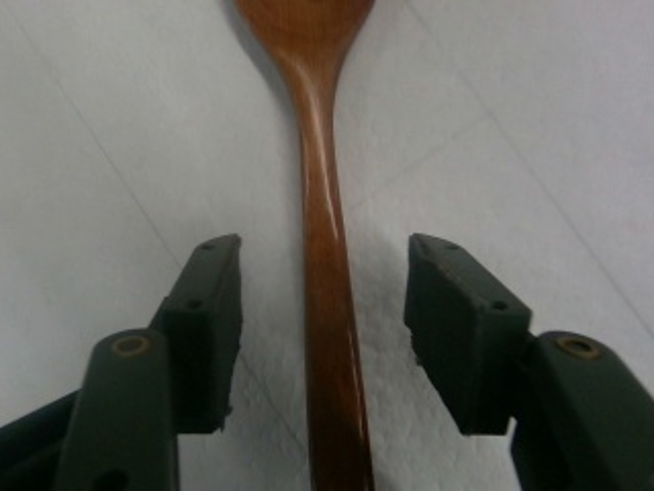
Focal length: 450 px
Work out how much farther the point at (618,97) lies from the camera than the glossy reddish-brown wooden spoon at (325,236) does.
30 mm.
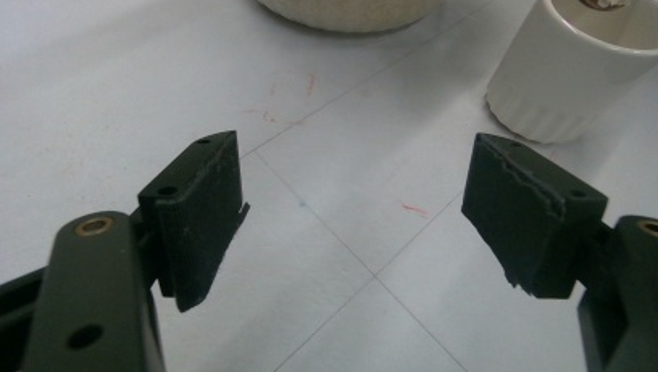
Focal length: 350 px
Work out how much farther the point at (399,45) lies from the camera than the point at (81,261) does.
180 mm.
